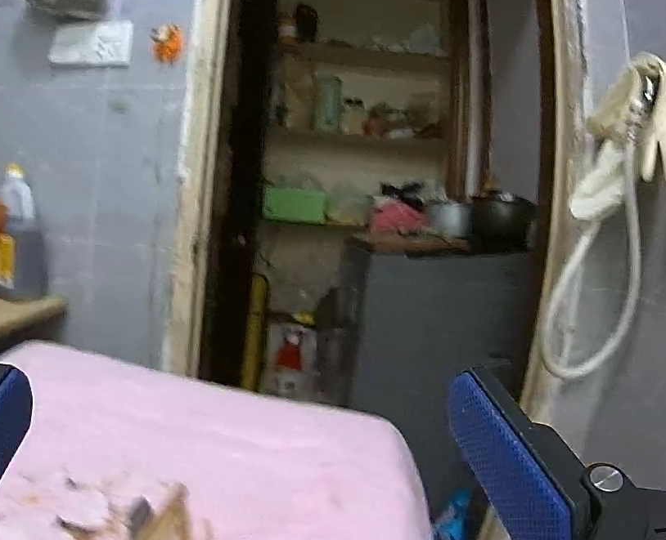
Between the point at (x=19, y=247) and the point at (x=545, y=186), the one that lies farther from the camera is the point at (x=545, y=186).
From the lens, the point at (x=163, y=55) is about 81.6 centimeters away.
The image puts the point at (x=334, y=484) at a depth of 40.4 centimeters.
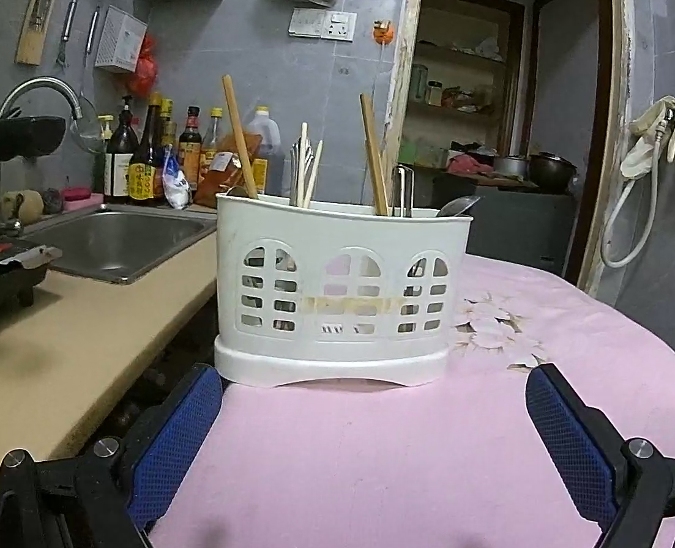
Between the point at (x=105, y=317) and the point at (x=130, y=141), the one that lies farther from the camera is the point at (x=130, y=141).
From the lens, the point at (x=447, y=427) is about 22.1 centimeters away.
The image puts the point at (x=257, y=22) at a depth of 82.7 centimeters.
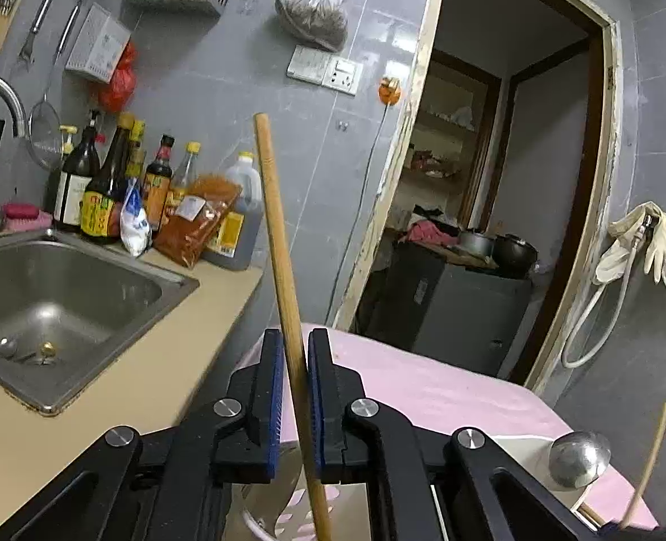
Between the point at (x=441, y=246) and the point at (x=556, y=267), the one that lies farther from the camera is the point at (x=441, y=246).
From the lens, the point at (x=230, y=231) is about 69.2 centimeters away.
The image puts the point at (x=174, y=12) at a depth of 64.1 centimeters.
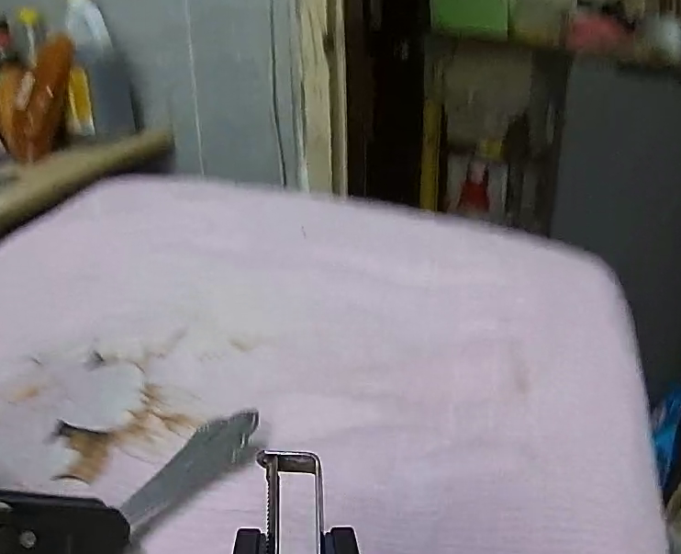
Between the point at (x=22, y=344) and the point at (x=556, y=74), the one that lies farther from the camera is the point at (x=556, y=74).
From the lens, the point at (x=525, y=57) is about 178.7 centimeters away.
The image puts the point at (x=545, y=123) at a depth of 114.3 centimeters.
